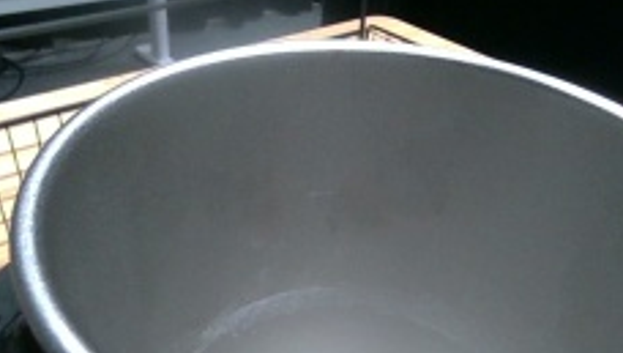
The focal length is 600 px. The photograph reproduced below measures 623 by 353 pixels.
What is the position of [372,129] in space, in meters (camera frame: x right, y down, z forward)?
(0.011, -0.008, 0.111)

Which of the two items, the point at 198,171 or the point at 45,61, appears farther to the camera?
the point at 45,61

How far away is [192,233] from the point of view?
100 millimetres

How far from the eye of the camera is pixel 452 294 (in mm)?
121

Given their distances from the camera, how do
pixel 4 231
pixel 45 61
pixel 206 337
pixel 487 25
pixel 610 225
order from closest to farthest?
pixel 610 225
pixel 206 337
pixel 4 231
pixel 487 25
pixel 45 61

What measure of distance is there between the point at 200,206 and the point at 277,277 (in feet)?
0.10

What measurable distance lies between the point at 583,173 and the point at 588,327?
0.02 metres

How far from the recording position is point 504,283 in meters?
0.11

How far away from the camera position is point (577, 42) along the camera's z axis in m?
1.21

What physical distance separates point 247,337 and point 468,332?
4.6 cm

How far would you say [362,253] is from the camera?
12.5cm

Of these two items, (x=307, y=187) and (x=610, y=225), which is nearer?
(x=610, y=225)

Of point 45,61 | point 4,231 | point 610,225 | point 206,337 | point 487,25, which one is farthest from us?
point 45,61

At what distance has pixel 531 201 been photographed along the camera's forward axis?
10.1 centimetres

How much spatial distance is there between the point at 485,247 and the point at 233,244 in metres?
0.05

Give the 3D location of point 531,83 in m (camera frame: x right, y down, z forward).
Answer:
(0.036, -0.015, 0.098)

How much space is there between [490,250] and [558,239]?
0.050 feet

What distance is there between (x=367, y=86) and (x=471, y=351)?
0.06 meters

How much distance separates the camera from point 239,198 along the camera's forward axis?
0.11 metres

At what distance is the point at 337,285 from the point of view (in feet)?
0.42

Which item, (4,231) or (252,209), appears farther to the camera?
(4,231)

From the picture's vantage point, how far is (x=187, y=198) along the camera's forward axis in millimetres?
97

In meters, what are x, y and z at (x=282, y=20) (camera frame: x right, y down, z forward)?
(-0.121, -0.653, 2.533)
